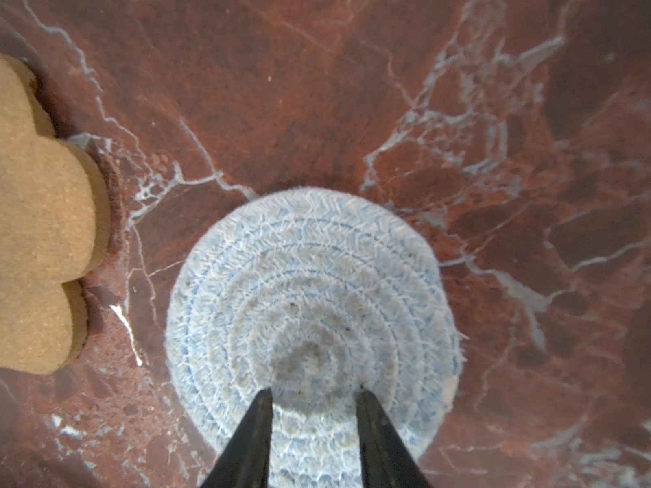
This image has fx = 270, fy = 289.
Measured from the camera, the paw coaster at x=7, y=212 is 102 mm away.
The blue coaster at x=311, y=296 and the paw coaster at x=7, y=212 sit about 124 mm from each other.
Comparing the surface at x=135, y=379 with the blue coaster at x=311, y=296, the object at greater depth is the surface at x=135, y=379.
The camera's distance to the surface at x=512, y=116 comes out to 84 mm.
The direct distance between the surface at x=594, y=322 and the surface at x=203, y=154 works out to 138 mm.
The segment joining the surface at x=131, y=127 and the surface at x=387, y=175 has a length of 94 mm.
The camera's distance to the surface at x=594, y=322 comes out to 90 mm.
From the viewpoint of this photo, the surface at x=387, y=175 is 91 mm away.
